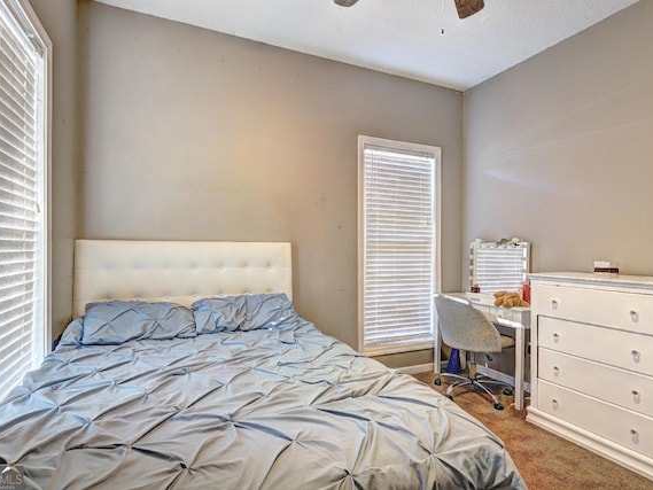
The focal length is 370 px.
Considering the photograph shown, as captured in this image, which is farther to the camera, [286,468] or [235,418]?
[235,418]

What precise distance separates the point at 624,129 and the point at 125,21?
3557 mm

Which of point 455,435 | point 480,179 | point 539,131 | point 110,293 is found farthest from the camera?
point 480,179

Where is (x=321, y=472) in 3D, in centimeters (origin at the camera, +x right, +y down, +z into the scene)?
(-1, 59, 96)

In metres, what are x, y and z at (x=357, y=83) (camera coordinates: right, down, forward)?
(0.28, -1.49, 3.42)

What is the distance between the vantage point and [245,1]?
2.51 metres

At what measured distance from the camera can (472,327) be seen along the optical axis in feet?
9.38

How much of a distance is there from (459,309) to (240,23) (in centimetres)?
274

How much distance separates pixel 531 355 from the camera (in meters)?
2.74

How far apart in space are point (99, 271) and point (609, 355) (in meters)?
3.26

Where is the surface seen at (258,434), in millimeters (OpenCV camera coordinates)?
(-208, 580, 1131)

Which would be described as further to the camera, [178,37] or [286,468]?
[178,37]

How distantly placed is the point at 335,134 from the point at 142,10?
5.61 ft

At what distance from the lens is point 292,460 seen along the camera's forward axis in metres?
1.00

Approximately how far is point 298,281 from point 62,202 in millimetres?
1773

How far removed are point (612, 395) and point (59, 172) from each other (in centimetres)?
350

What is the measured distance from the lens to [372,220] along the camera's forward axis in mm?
3496

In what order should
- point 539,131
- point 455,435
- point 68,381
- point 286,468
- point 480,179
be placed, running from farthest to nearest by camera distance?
point 480,179 → point 539,131 → point 68,381 → point 455,435 → point 286,468

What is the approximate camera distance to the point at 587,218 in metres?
2.78

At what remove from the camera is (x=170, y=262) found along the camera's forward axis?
2.67 m

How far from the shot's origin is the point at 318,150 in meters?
3.26

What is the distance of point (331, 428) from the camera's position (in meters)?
1.18

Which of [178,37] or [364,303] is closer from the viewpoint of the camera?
[178,37]
